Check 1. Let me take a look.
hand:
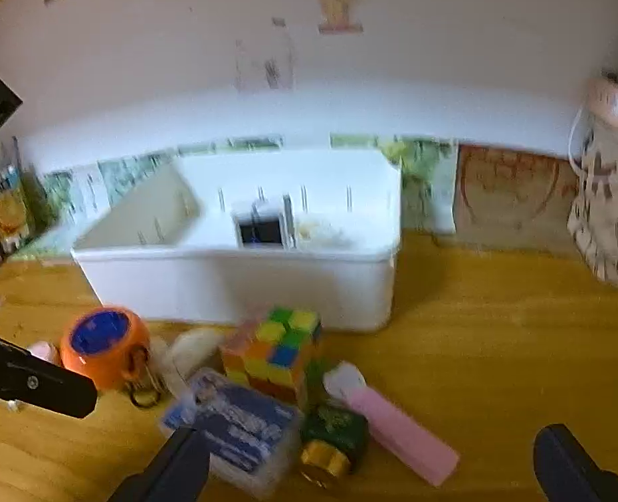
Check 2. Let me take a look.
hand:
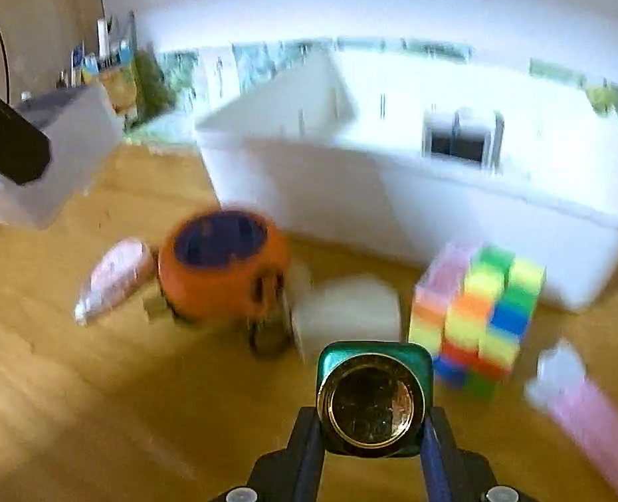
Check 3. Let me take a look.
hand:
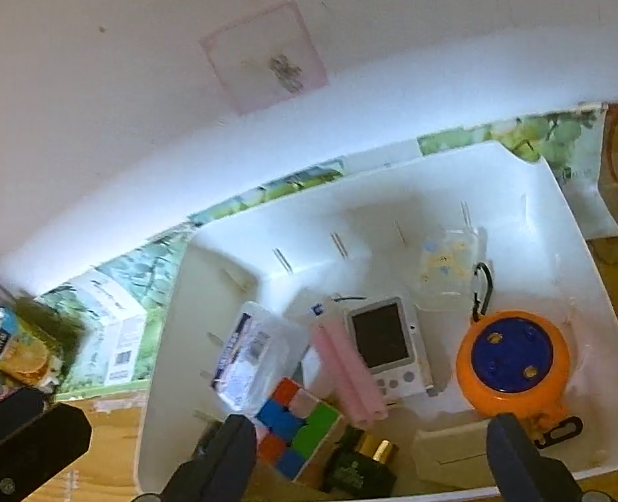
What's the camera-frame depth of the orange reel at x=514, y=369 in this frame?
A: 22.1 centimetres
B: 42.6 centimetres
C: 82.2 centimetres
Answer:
A
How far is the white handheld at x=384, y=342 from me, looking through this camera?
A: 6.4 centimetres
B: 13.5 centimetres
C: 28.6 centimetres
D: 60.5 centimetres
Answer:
C
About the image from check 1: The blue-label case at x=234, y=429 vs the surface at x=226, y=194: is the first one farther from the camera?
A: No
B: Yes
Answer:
A
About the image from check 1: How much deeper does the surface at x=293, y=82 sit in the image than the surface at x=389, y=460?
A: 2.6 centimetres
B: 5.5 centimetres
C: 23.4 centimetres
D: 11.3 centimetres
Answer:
C
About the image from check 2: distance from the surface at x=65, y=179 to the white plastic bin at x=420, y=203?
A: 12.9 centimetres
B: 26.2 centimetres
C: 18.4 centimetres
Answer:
C
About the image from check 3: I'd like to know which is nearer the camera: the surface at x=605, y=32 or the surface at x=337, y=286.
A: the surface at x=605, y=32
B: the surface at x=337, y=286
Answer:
A
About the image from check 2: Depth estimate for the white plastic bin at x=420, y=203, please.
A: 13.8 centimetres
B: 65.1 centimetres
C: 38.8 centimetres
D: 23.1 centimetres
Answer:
D
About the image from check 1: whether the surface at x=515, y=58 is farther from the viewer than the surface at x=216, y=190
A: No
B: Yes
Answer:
A
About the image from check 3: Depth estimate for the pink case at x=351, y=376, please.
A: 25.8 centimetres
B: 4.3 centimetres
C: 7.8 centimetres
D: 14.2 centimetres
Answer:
A
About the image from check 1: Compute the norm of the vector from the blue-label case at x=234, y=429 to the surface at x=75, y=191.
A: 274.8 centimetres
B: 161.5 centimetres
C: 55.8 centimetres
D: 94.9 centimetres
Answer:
C
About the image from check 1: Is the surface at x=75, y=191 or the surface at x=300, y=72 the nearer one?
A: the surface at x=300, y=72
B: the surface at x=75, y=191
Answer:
A
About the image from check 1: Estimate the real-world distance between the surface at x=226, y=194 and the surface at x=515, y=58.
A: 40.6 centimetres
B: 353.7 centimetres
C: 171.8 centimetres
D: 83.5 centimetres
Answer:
A
